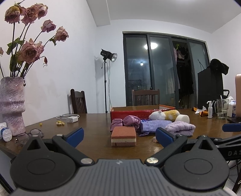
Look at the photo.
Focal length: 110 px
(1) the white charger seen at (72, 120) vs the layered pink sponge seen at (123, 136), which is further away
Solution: The white charger is further away.
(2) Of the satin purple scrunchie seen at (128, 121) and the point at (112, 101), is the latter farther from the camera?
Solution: Yes.
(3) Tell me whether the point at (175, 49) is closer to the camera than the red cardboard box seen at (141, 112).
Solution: No.
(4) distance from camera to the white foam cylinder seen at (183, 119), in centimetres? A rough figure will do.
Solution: That's 36 cm.
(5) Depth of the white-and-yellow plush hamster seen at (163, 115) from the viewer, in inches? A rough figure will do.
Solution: 18 in from the camera.
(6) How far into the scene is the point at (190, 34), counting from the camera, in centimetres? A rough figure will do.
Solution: That's 213 cm.
